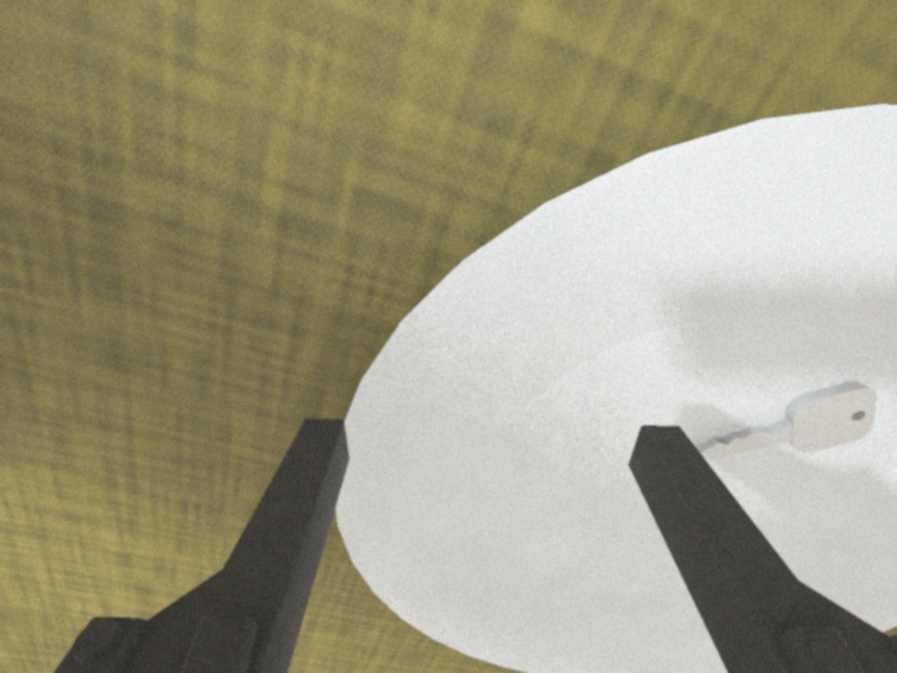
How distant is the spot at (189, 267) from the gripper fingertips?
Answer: ~93 millimetres
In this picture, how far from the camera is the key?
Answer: ~129 millimetres
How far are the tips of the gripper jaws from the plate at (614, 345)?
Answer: ~51 millimetres
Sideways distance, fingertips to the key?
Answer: 102 millimetres right
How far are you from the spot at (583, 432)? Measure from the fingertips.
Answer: ~55 millimetres
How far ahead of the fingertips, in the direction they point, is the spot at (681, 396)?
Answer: ~33 millimetres
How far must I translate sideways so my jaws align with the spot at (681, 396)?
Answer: 63 millimetres right
